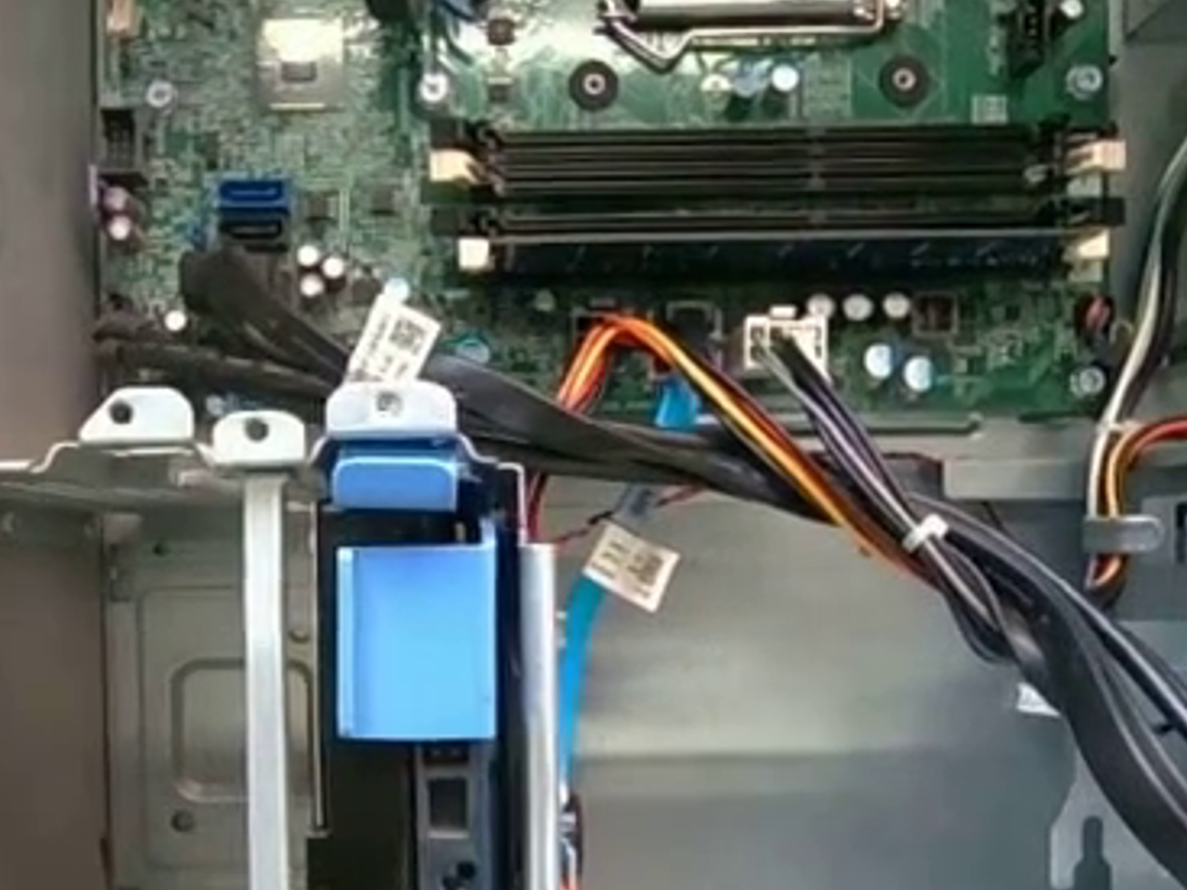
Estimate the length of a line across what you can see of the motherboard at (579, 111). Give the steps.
True size: about 24.2 cm
Edge pixels: (101, 111), (1107, 111)
Size in pixels = 1107 - 101 = 1006 px
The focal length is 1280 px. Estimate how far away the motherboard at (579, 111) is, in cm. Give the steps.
Depth = focal length * true size / size in pixels = 1280 * 24.2 / 1006 = 30.8 cm
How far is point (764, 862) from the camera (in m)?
0.331
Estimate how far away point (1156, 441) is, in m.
0.286
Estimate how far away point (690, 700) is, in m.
0.331
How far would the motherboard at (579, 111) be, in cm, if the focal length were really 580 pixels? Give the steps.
Depth = focal length * true size / size in pixels = 580 * 24.2 / 1006 = 14.0 cm
